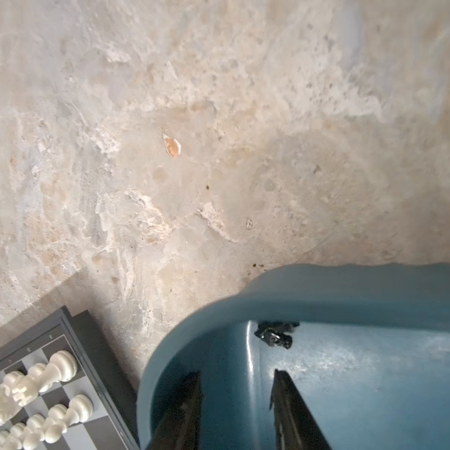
- If a tool sits on the left side of the pawn at <63, 417> in the camera's view and pushes it sideways, will the pawn at <63, 417> move away from the gripper?
- no
- Hooking the board at <103, 433> and towing it rightward across the picture would take it which way, away from the centre or toward the centre?
- toward the centre
- In normalised coordinates running from -1 at the right edge to +1 at the left edge, is the pawn at <63, 417>'s horizontal coordinate positive or negative?
- positive
